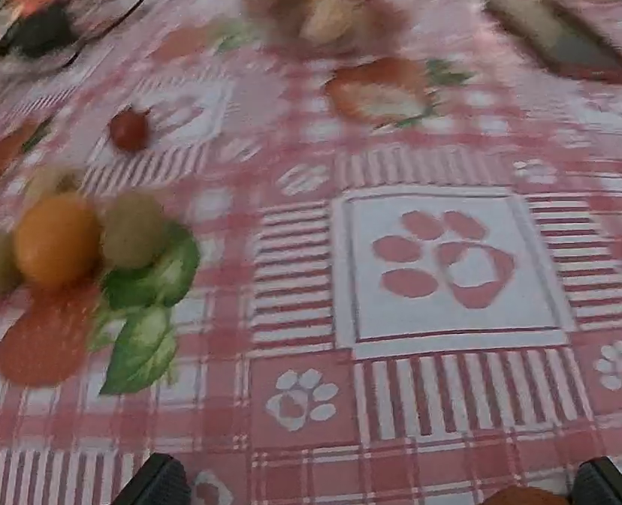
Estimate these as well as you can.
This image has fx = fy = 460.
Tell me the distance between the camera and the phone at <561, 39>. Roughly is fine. 26 centimeters
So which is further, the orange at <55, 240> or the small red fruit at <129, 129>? the small red fruit
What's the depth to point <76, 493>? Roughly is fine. 11 centimeters
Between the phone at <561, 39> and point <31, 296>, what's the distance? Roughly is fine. 34 centimeters
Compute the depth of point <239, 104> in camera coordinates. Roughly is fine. 24 centimeters
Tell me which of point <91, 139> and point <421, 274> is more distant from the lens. point <91, 139>
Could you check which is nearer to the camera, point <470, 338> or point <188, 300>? point <470, 338>
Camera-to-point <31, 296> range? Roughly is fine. 16 centimeters
